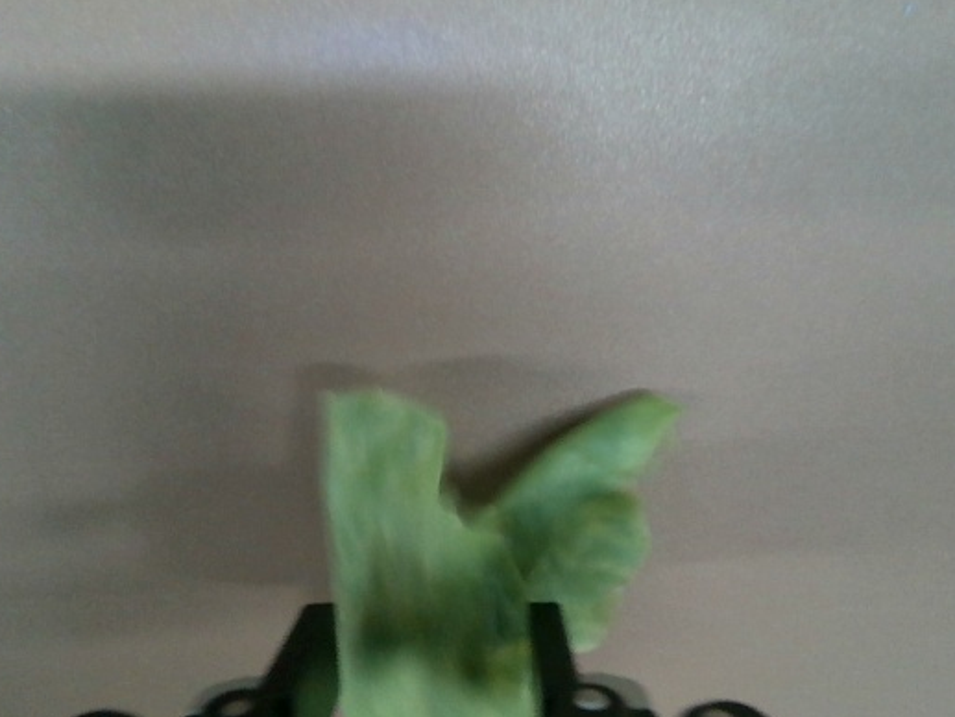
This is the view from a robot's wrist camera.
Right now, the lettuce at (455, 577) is 2 centimeters from the gripper tips.
